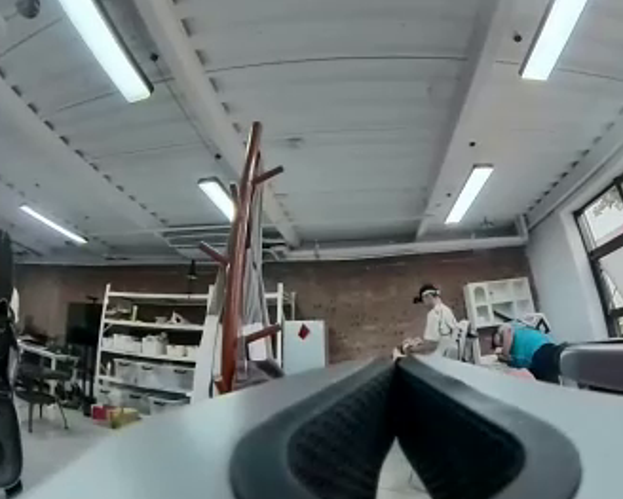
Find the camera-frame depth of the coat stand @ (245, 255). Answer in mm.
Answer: 694 millimetres
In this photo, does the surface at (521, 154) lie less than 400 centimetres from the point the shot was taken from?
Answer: yes
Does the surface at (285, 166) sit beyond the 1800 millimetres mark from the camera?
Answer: yes
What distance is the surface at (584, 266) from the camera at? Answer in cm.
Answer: 257 centimetres
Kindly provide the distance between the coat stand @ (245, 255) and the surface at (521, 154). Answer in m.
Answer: 2.98 metres
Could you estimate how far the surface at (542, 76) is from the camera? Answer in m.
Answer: 1.15 metres
